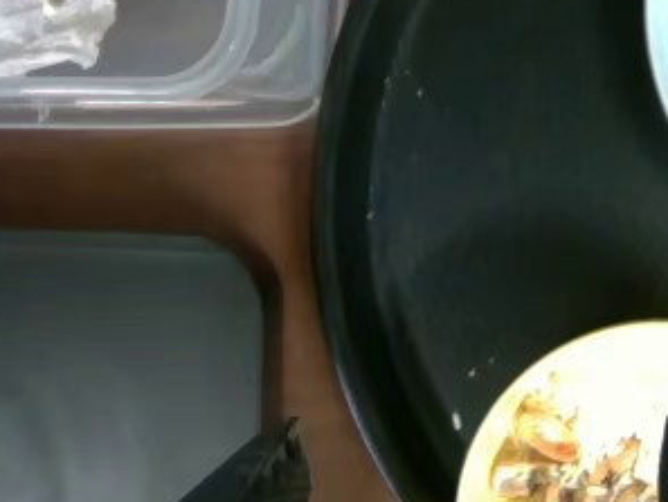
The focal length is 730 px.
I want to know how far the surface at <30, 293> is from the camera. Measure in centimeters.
30.7 cm.

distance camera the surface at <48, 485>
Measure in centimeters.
31.0 cm.

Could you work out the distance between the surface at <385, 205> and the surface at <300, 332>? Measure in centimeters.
5.7 cm.

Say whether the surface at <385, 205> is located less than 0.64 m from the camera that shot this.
Yep.

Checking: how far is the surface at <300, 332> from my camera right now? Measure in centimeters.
28.0 cm.

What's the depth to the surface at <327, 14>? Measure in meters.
0.258 m.

